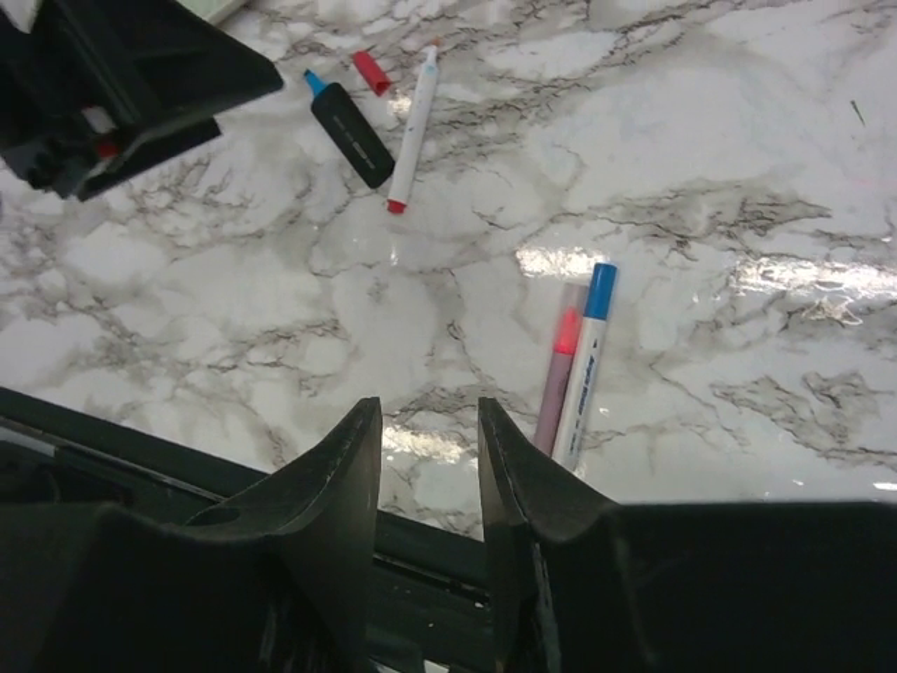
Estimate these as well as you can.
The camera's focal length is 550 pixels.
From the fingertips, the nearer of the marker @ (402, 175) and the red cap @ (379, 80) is the marker.
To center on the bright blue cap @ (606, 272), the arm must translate right.
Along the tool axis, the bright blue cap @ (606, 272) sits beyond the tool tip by 5.4 in.
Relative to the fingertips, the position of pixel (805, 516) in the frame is lower.
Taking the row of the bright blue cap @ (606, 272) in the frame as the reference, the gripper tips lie below it.
